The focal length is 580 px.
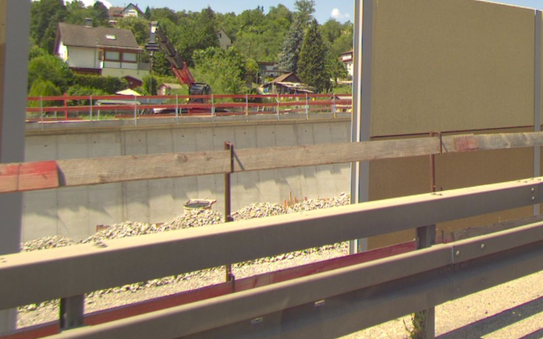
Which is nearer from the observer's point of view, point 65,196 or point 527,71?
point 527,71

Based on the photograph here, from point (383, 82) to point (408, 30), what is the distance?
3.57 ft

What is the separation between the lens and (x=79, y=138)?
2848cm

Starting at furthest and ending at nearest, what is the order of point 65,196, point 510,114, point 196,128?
1. point 196,128
2. point 65,196
3. point 510,114

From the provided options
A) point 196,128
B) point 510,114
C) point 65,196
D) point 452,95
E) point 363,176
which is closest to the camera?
point 363,176

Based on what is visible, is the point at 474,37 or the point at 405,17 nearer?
the point at 405,17

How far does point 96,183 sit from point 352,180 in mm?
21113

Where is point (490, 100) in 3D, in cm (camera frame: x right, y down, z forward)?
(435, -127, 1105)

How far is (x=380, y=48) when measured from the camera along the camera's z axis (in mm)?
9442

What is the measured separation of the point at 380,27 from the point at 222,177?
23.0m

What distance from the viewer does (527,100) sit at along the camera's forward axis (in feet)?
38.4

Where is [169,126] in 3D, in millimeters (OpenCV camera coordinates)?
(-5008, -2130, 30714)

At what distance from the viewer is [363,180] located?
950 cm

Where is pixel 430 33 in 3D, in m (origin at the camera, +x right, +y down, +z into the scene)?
(2.85, -2.33, 10.04)

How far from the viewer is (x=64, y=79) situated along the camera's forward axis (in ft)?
214

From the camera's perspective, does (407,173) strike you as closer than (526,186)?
Yes

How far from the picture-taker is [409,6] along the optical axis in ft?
31.8

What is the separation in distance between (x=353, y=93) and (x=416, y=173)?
188cm

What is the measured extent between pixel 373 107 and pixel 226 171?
22829mm

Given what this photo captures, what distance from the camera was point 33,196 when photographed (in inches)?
1076

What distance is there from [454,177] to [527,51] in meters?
3.37

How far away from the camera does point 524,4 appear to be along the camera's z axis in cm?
1145

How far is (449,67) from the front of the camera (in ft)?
34.0
